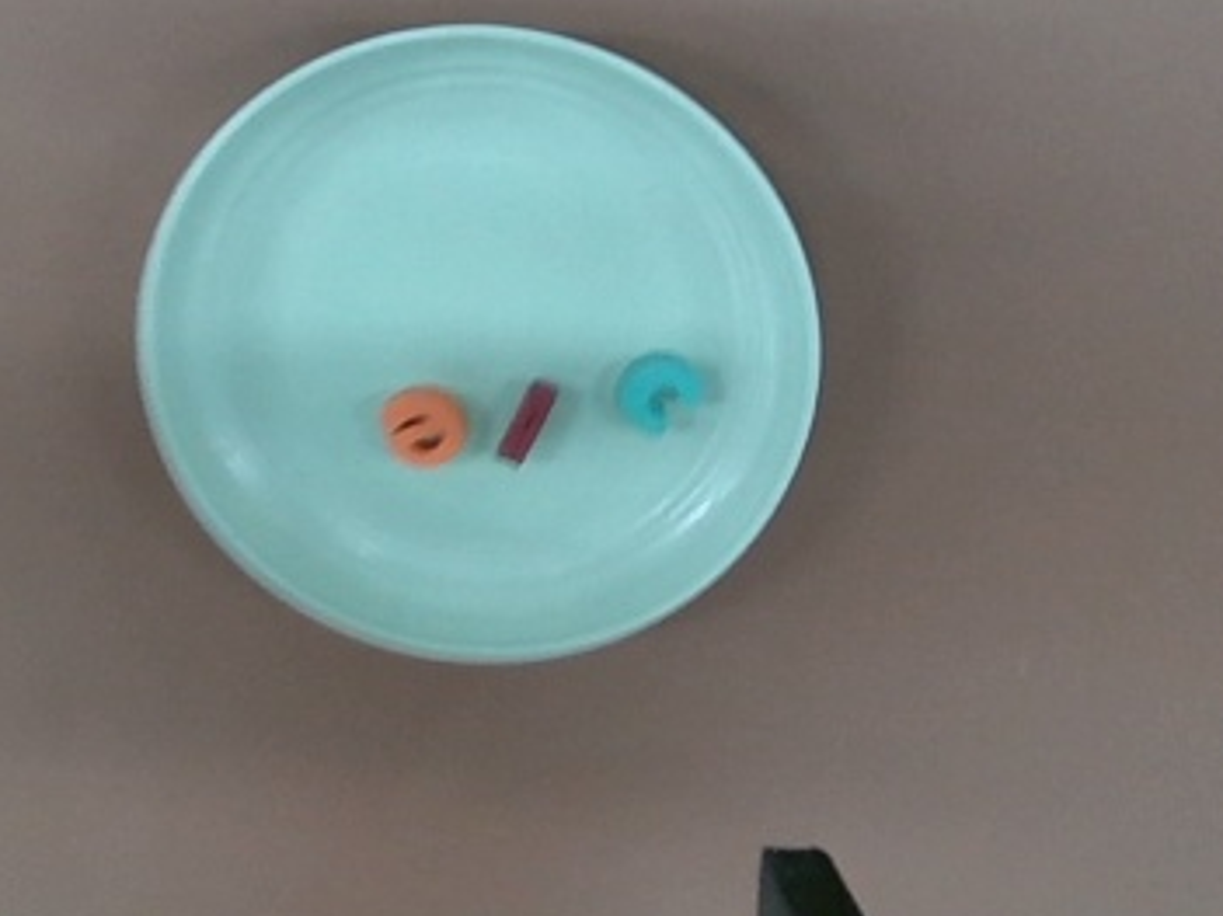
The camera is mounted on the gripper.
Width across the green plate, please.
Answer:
About 19.8 cm.
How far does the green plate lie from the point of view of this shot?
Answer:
About 40.0 cm.
